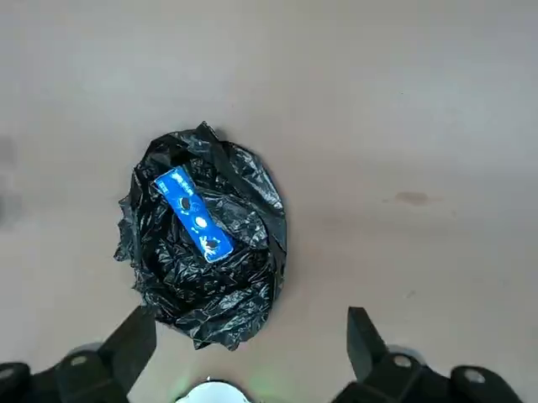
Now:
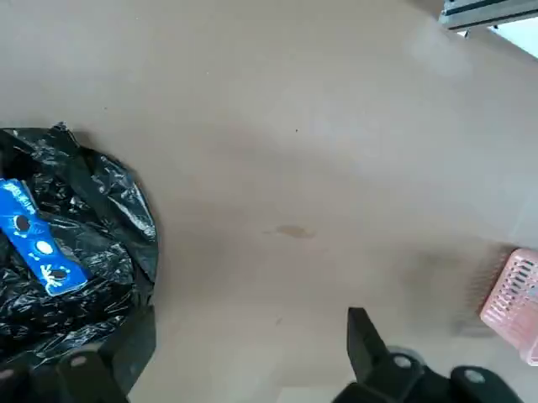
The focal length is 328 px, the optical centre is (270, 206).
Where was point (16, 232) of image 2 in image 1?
[182, 211]
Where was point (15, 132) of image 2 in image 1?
[176, 134]
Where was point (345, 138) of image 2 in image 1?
[459, 92]
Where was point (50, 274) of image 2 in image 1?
[206, 244]
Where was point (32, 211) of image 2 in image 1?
[191, 193]
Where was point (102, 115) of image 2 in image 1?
[231, 113]
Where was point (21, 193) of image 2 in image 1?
[183, 180]
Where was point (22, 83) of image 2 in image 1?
[177, 101]
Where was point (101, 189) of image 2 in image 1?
[236, 172]
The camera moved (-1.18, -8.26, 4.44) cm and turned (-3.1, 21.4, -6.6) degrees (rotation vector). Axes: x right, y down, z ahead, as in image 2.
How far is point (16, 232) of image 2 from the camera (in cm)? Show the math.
Match in image 1: (182, 211)
Lens distortion: small
With the camera's turn undone = (182, 211) rotated by (3.1, -21.4, 6.6) degrees = (29, 172)
Parallax in y = 172 - 232 = -60 px
Pixels from centre = 172 - 206 = -34 px
Depth = (focal length · move down - pixels from centre · move ahead) / parallax = (328 · (-8.26) - (-34) · 4.44) / (-60) = (-2709.28 - (-150.96)) / (-60) = -2558.32 / (-60) = 42.6 cm
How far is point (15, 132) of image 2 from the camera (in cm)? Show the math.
Match in image 1: (176, 134)
Lens distortion: small
With the camera's turn undone = (176, 134) rotated by (3.1, -21.4, 6.6) degrees = (30, 77)
Parallax in y = 77 - 132 = -55 px
Pixels from centre = 77 - 206 = -129 px
Depth = (focal length · move down - pixels from centre · move ahead) / parallax = (328 · (-8.26) - (-129) · 4.44) / (-55) = (-2709.28 - (-572.76)) / (-55) = -2136.52 / (-55) = 38.8 cm
